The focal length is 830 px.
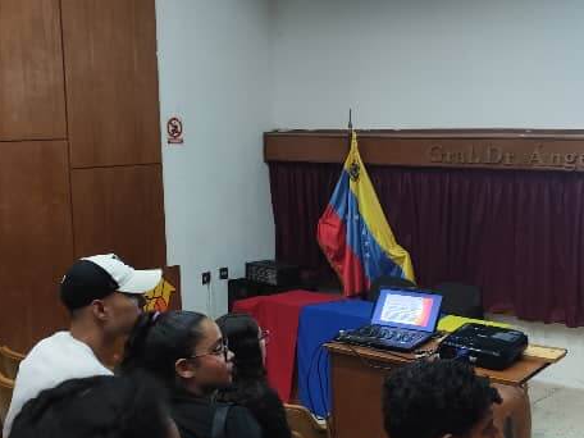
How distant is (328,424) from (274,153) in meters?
2.78

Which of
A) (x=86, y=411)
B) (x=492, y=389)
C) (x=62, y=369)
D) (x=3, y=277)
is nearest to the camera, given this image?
(x=86, y=411)

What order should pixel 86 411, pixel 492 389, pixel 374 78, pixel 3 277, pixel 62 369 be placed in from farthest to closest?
pixel 374 78
pixel 3 277
pixel 62 369
pixel 492 389
pixel 86 411

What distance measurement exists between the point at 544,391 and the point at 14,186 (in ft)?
11.0

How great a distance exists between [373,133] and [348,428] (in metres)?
2.52

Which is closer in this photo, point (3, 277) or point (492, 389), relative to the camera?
point (492, 389)

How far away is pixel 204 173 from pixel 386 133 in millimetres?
1320

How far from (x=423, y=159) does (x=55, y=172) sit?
233 cm

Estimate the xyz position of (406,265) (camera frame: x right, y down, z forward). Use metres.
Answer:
(0.76, 0.31, 5.51)

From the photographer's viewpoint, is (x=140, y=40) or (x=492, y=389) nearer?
(x=492, y=389)

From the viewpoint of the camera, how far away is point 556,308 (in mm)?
4987

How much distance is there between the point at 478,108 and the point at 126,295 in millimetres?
3489

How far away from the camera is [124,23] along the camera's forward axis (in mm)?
5352

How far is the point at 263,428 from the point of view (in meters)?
2.14

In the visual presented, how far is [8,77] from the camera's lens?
4.79m

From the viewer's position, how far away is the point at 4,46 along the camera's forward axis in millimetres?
4773

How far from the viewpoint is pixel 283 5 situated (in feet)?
20.8

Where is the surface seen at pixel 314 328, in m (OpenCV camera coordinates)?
(0.13, 0.66, 4.94)

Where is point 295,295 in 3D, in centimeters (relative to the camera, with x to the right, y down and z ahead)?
(2, 51, 548)

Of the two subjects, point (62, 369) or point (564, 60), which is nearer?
point (62, 369)

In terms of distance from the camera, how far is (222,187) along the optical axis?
6055mm

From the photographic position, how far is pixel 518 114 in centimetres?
515

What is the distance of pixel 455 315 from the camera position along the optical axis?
174 inches
